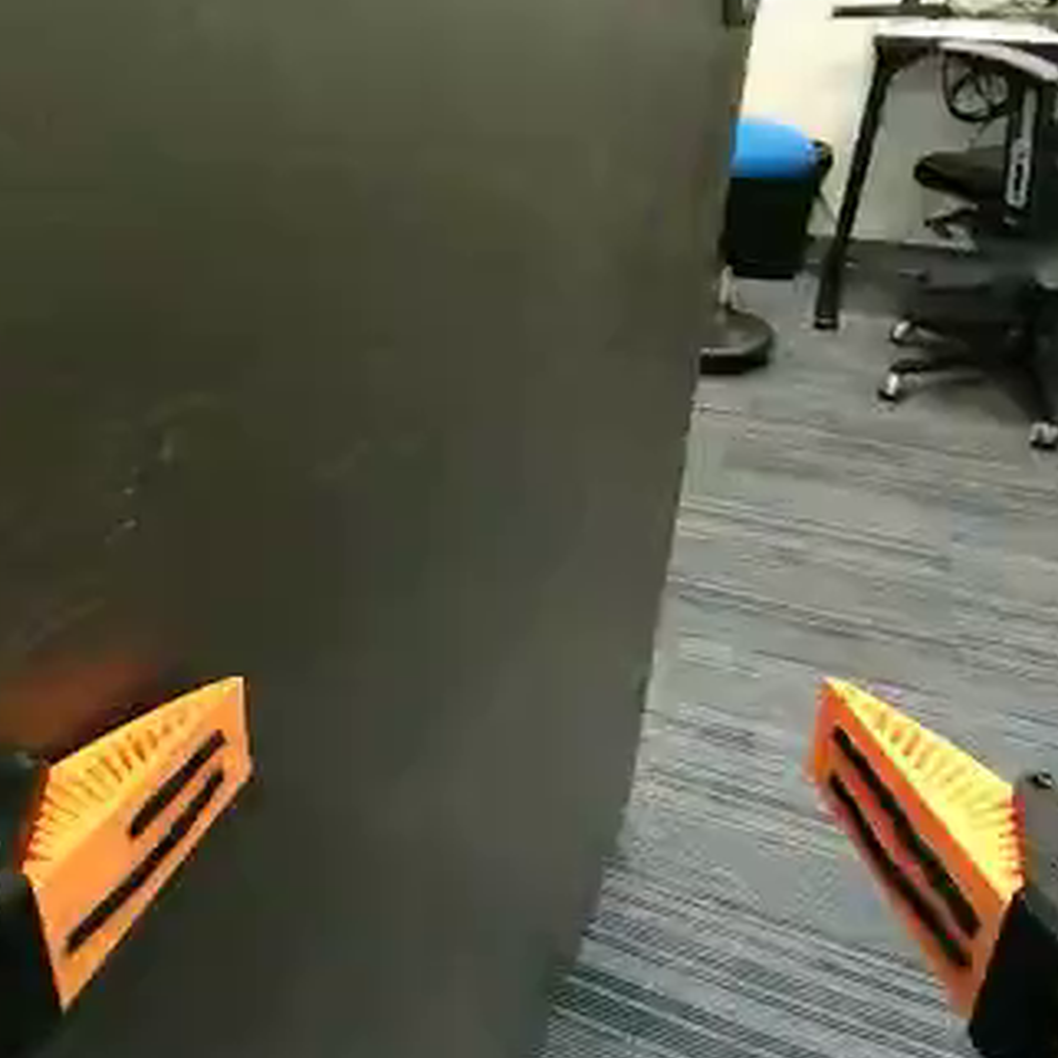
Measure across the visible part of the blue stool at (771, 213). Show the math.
True size ~ 60.5 cm
Edges: (745, 369), (786, 126)
Apparent size = sqrt((786 - 745)**2 + (369 - 126)**2) = 246 px
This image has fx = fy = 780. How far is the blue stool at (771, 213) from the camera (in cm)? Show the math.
Distance = focal length * true size / apparent size = 780 * 60.5 / 246 = 191.8 cm
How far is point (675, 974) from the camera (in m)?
0.94
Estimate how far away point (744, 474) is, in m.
1.78
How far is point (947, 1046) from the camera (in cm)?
87.0
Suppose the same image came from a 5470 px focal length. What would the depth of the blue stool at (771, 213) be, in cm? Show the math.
Distance = focal length * true size / apparent size = 5470 * 60.5 / 246 = 1345.3 cm
